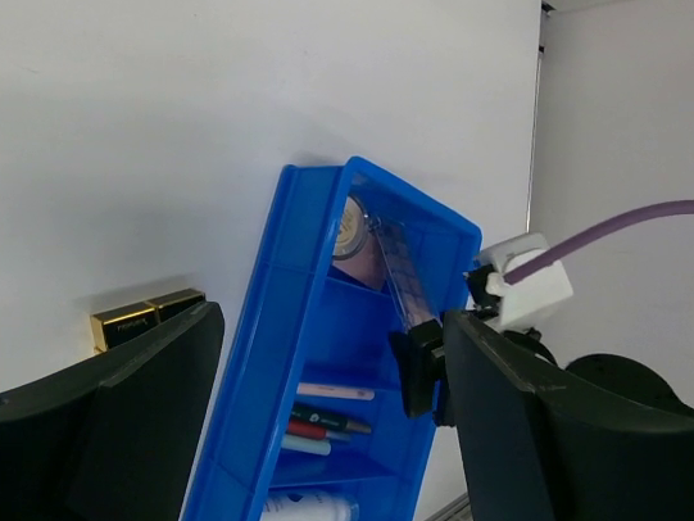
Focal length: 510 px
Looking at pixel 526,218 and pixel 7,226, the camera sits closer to pixel 7,226.
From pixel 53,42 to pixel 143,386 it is 29.1 centimeters.
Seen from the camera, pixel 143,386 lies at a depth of 9.5 centimeters.
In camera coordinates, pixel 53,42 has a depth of 29.9 centimeters.
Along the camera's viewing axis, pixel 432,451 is 63.4 centimeters out.
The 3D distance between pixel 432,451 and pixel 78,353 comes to 45.4 centimeters.
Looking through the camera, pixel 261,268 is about 40.7 centimeters away.
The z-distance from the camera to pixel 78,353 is 32.9 centimeters.
